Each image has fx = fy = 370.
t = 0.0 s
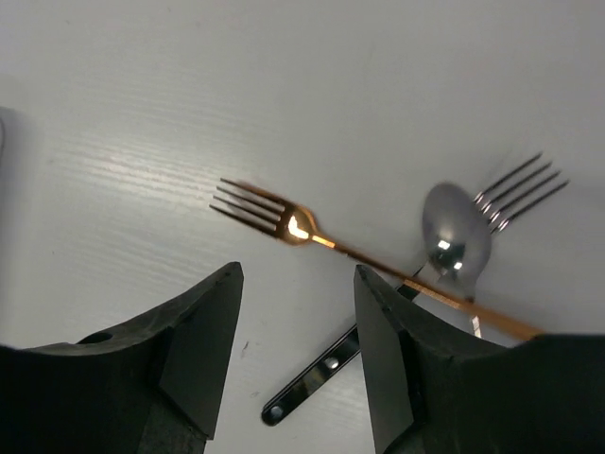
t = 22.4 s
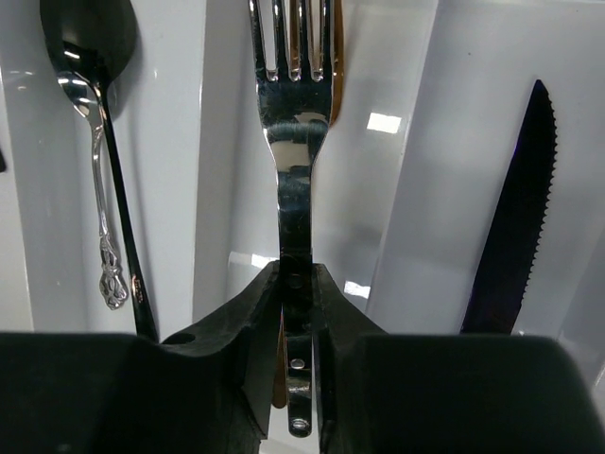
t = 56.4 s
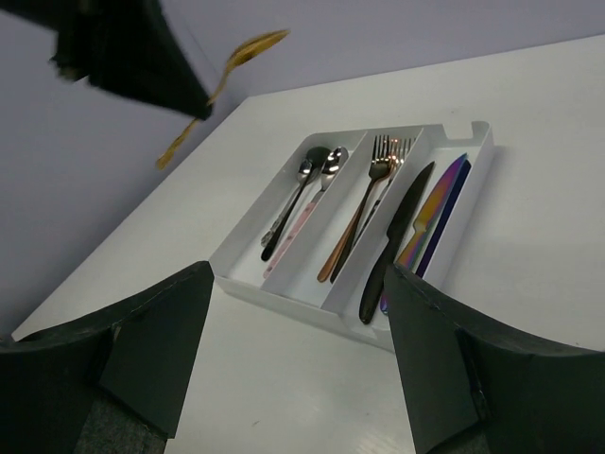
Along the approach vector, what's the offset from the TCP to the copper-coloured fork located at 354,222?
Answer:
approx. 0.190 meters
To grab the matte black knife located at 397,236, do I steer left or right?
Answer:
right
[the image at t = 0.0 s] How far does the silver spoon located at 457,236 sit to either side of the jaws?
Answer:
right by 0.088 meters
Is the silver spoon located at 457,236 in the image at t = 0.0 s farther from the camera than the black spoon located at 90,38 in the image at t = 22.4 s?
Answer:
yes
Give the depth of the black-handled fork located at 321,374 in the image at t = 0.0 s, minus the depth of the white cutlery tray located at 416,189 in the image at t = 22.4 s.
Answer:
0.057 meters
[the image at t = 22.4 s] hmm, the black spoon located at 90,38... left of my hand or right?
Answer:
left
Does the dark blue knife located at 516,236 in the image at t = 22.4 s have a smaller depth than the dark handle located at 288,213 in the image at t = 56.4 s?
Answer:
yes
